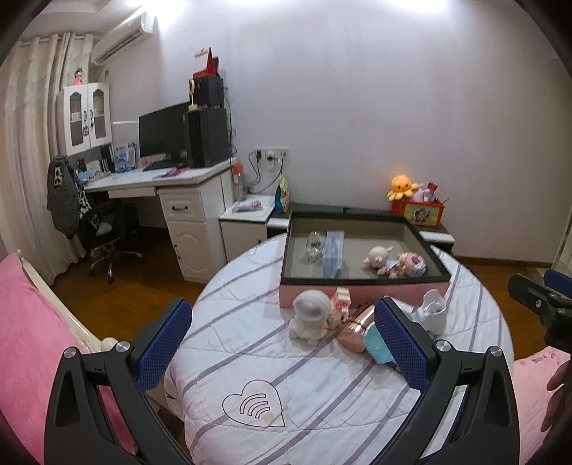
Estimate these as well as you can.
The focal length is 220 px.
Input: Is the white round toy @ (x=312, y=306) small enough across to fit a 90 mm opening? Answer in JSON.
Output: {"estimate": true}
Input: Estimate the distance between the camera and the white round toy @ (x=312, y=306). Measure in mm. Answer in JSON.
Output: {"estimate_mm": 254}
